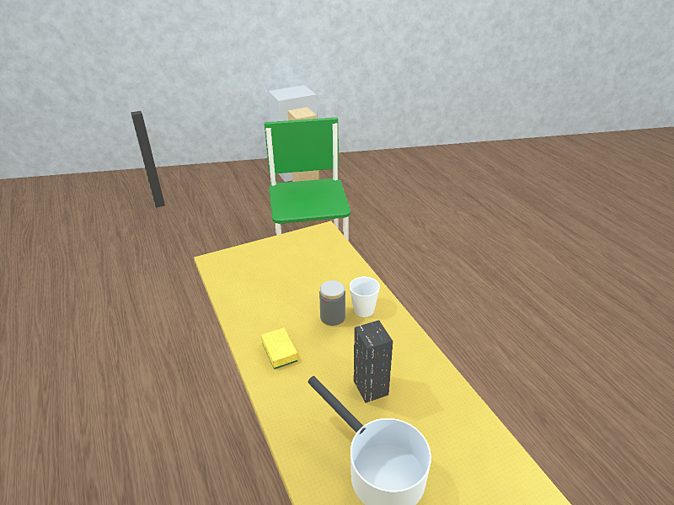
How far away from the viewer does the box at pixel <372, 360> sit? Answer in m. 1.20
Looking at this photo, what's the depth of the jar at pixel <332, 303>? Answer in m. 1.45
In terms of distance to the camera, which is greater: point <200, 263> or the cup at pixel <364, 302>? point <200, 263>
Less than 2 m between the lens and point <387, 428>? yes
Check whether the distance from the camera to point <358, 366> is below 2 m. yes
How distant is point <200, 263> from the box at pixel <372, 360>? Answer in m. 0.82
please estimate depth for the sponge at pixel <279, 348>
Answer in m. 1.39
